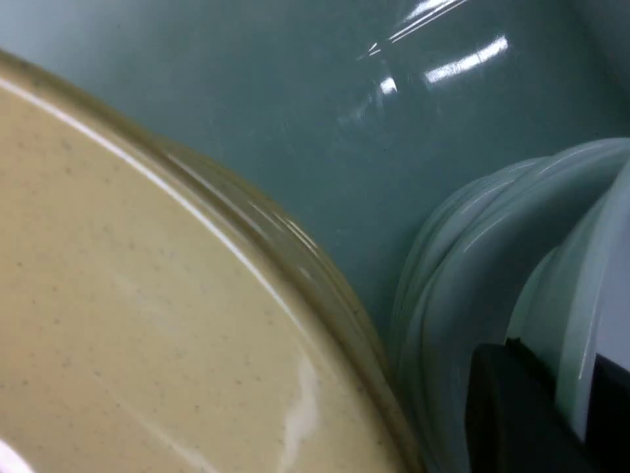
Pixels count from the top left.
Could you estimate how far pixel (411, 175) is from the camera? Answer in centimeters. 24.8 cm
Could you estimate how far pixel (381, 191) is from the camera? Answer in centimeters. 24.9 cm
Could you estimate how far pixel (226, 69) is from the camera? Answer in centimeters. 25.5 cm
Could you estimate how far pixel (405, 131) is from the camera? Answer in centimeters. 24.7 cm
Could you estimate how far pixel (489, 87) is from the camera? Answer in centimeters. 24.3 cm
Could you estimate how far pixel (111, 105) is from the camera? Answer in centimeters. 26.2 cm
